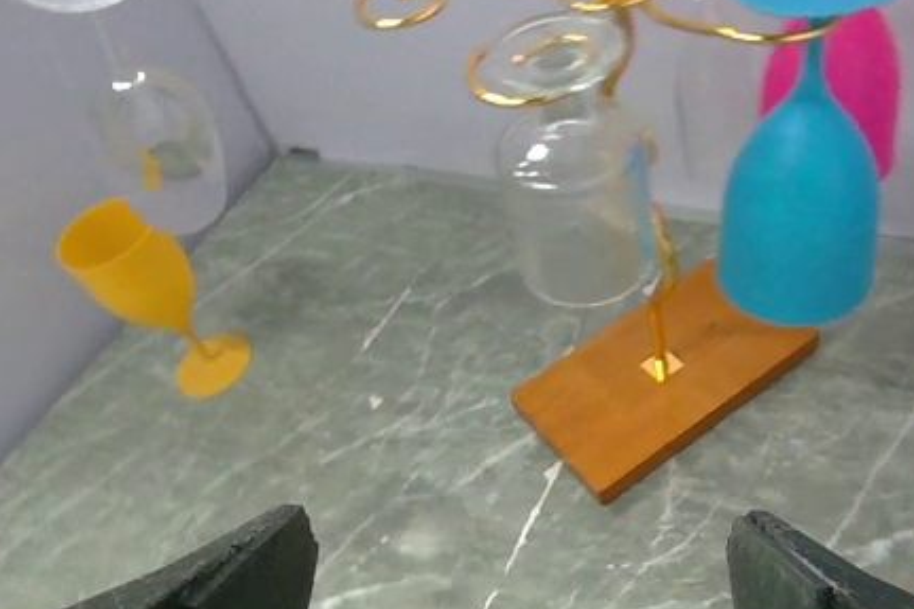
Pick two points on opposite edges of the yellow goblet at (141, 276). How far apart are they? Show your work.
Actual size: about 18.3 cm
Edge pixels: (84, 215), (238, 378)
Size in pixels = sqrt((238 - 84)^2 + (378 - 215)^2) = 224 px
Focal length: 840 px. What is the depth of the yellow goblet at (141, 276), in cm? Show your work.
Depth = focal length * actual size / size in pixels = 840 * 18.3 / 224 = 68.6 cm
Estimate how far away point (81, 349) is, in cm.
83.1
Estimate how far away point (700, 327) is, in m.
0.655
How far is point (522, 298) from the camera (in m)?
0.744
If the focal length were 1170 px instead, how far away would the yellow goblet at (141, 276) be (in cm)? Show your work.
Depth = focal length * actual size / size in pixels = 1170 * 18.3 / 224 = 95.6 cm
